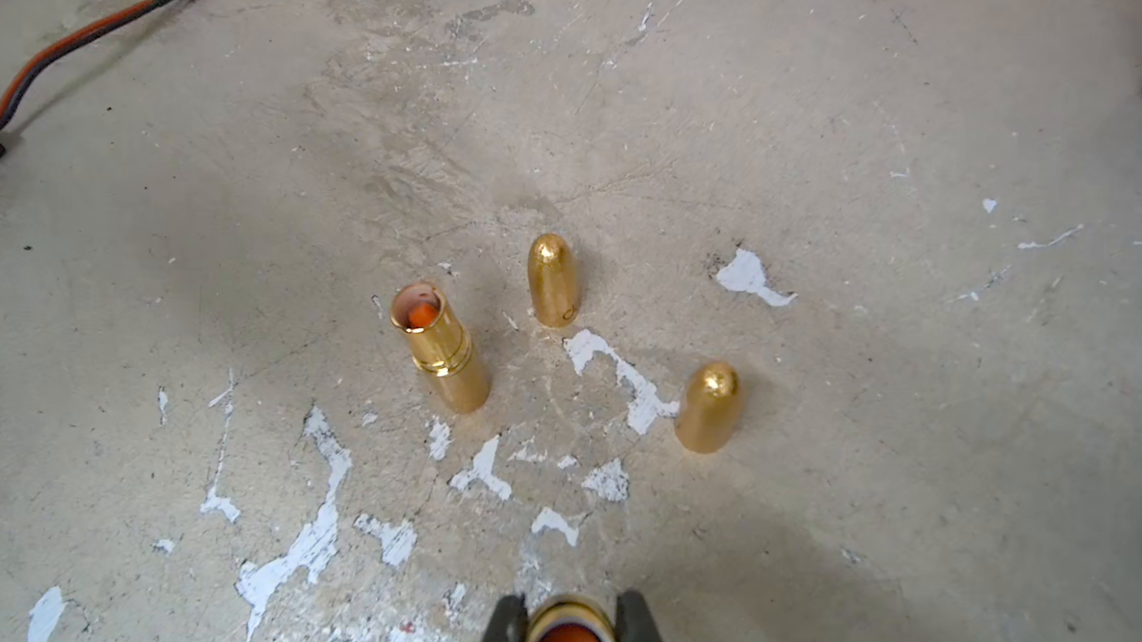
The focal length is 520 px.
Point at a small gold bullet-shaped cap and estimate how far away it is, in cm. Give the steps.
Position in the image: (713, 400)
Edge pixels: (683, 398), (739, 416)
Apparent size = sqrt((739 - 683)**2 + (416 - 398)**2) = 59 px
True size ~ 1.7 cm
Distance = focal length * true size / apparent size = 520 * 1.7 / 59 = 15.0 cm
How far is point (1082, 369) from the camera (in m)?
0.187
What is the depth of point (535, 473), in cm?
18.4
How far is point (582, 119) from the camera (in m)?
0.266
